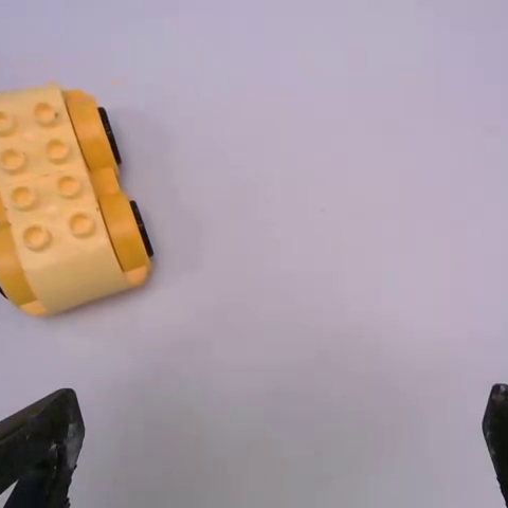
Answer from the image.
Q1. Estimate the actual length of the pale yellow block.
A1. It comes to about 8.7 cm.

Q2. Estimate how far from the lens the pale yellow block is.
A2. About 15.3 cm from the camera.

